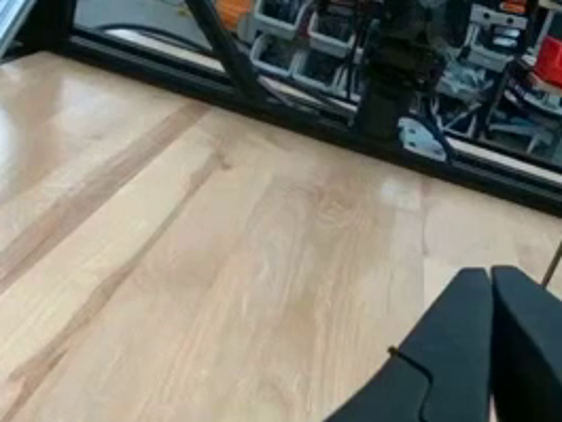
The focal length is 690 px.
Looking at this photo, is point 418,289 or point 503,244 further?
point 503,244

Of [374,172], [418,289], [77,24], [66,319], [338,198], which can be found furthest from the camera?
[77,24]

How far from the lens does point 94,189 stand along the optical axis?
20.31 inches

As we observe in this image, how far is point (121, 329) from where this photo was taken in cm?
38.5

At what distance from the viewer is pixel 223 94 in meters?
0.752

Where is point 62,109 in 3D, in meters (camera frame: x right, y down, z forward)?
(-0.183, -0.089, 0.634)

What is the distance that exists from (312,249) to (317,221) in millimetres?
49

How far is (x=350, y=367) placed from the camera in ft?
1.307

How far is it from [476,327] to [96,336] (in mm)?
321

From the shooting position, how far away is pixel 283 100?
75.5 cm

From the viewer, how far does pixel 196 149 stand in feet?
2.082

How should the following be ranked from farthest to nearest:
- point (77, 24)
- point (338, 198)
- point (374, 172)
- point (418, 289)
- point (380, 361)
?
1. point (77, 24)
2. point (374, 172)
3. point (338, 198)
4. point (418, 289)
5. point (380, 361)

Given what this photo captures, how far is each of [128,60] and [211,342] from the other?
1.489ft

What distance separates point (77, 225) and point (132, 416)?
0.557 ft

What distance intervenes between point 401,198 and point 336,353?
11.18 inches

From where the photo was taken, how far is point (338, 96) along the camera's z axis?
855 mm

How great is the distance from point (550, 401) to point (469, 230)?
1.926 feet

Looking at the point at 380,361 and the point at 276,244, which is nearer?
the point at 380,361

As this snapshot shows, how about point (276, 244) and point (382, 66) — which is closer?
point (276, 244)

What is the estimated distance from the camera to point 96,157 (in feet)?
1.849

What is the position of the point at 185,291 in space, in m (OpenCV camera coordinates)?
(-0.054, 0.047, 0.429)

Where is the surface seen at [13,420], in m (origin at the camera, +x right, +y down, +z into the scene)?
(-0.108, 0.087, 0.315)

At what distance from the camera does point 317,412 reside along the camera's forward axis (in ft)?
1.178
